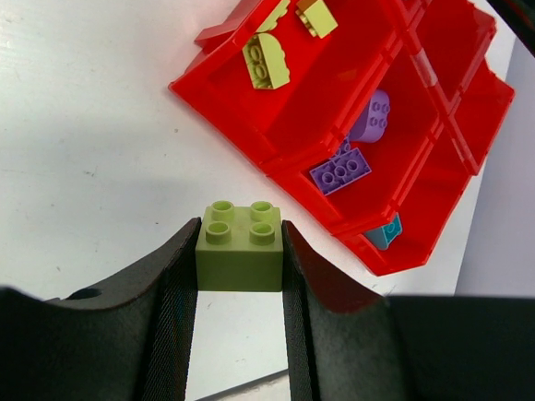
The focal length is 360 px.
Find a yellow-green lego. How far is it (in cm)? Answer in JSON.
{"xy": [240, 249], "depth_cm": 11.9}
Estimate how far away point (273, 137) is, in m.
0.340
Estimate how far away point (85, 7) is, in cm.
24.9
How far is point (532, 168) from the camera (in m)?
0.618
